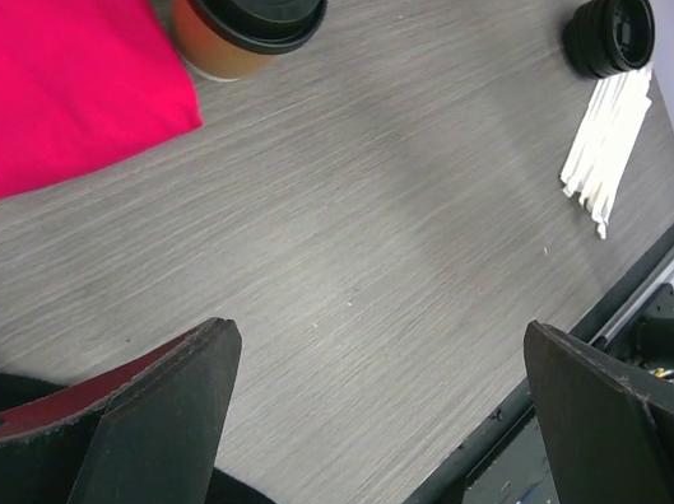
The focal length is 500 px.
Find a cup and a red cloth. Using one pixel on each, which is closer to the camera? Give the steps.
Cup: pixel (609, 37), depth ≈ 53.8 cm
Red cloth: pixel (88, 85), depth ≈ 29.2 cm
Compare the depths: 29.2 < 53.8
Answer: red cloth
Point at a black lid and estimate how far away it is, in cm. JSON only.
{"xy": [264, 3], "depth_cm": 27.2}
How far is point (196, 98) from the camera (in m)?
0.35
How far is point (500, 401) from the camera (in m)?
0.50
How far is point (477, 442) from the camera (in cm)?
49.4
